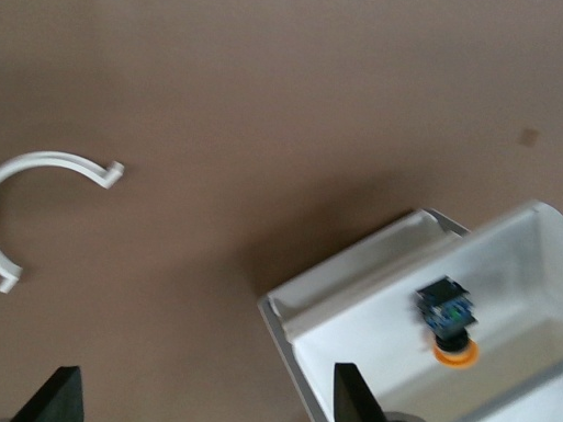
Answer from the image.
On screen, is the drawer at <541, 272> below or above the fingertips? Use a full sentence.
In the picture, the drawer at <541, 272> is above the fingertips.

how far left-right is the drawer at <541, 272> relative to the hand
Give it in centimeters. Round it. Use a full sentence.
Relative to the jaws, the side-to-side position of the drawer at <541, 272> is 30 centimeters to the right.

